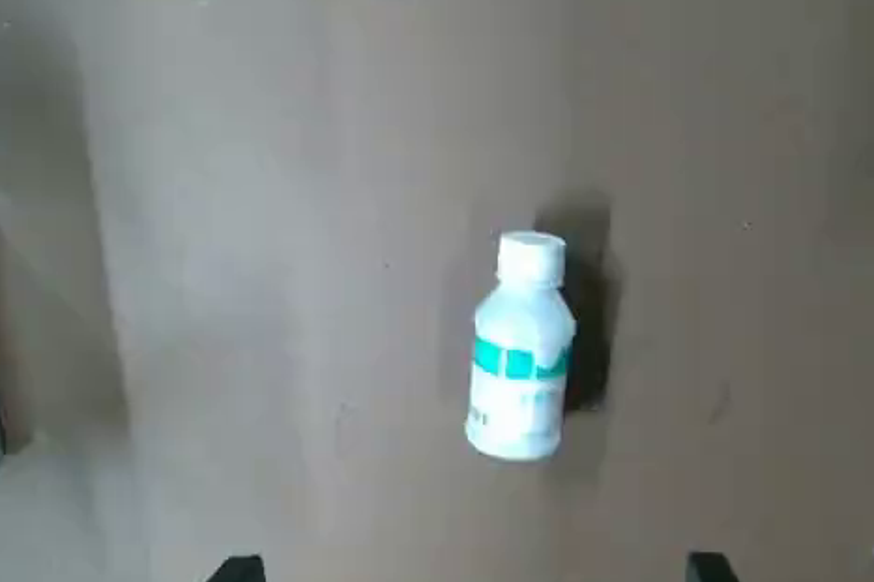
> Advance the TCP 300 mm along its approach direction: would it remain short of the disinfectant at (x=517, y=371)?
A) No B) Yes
A)
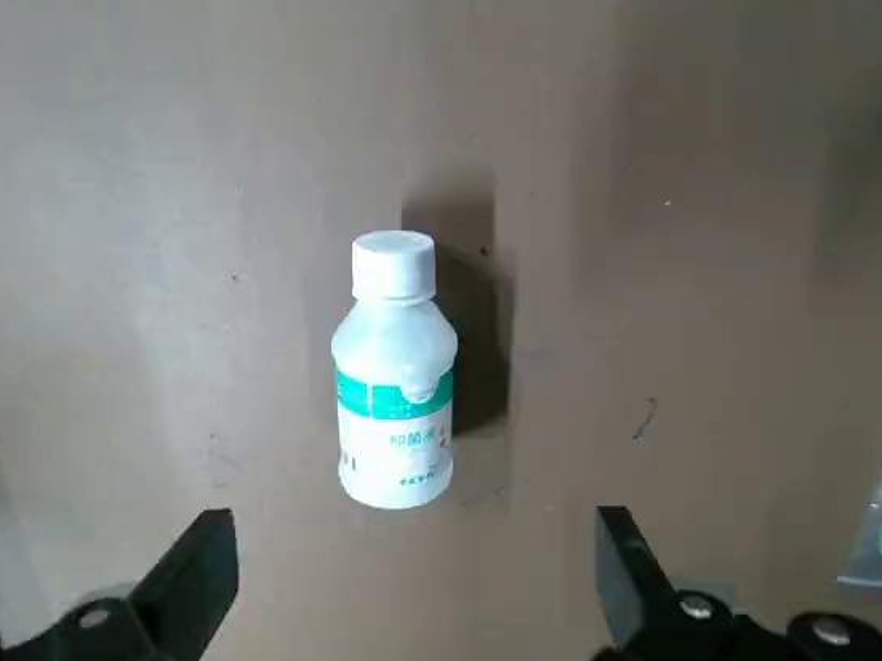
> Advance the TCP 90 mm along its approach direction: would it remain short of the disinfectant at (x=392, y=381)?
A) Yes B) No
B)
